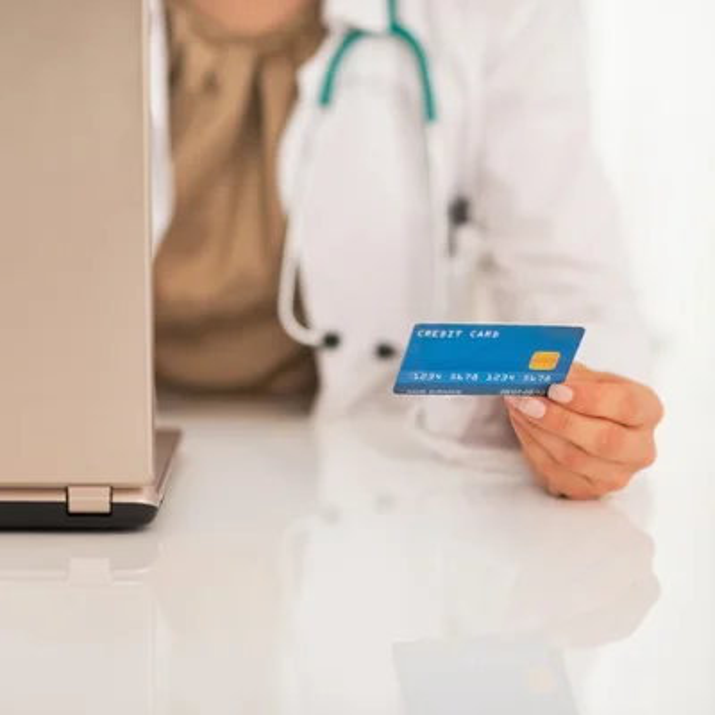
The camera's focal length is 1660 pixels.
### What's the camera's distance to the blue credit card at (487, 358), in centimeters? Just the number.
76.4

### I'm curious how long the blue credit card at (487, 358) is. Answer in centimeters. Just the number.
8.0

